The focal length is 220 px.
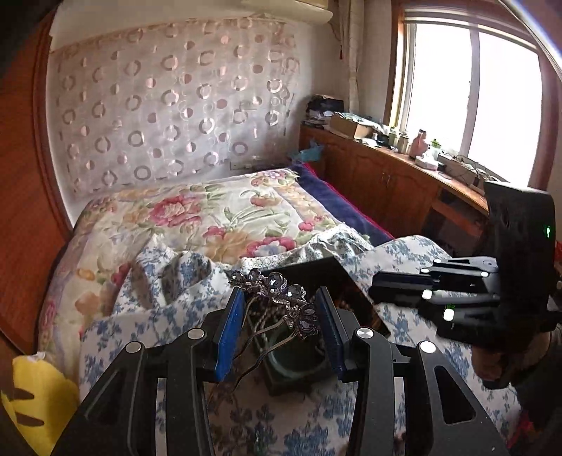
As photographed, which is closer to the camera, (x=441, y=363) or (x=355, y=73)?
(x=441, y=363)

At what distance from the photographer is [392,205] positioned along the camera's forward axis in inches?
53.84

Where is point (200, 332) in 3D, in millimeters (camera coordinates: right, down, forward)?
(-32, 37, 76)

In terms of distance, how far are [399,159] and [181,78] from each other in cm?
178.0

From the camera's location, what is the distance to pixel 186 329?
0.229 meters

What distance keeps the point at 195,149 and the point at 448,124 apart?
217.7 centimetres

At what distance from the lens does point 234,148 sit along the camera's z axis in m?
1.867

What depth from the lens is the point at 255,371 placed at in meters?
0.197

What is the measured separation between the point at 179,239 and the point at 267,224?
14.53 inches

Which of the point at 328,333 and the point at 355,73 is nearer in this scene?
the point at 328,333

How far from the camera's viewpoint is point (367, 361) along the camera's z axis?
6.3 centimetres

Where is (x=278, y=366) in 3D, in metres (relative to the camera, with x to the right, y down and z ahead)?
(-0.002, 0.111, 0.165)

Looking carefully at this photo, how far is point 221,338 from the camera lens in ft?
0.251

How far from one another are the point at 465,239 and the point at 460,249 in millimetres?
89

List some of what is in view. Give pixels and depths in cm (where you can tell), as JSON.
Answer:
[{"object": "green bangle", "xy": [295, 354]}, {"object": "cluttered wooden cabinet", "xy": [386, 175], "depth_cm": 133.9}, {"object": "floral quilt", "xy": [211, 218], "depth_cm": 93.0}, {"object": "black box", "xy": [306, 268], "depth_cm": 26.0}, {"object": "yellow cushion", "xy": [39, 396]}, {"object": "silver hairpin", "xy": [281, 291], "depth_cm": 13.2}]

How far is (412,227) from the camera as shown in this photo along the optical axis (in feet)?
4.114

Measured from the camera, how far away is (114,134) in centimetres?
123.8

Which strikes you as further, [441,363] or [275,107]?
[275,107]
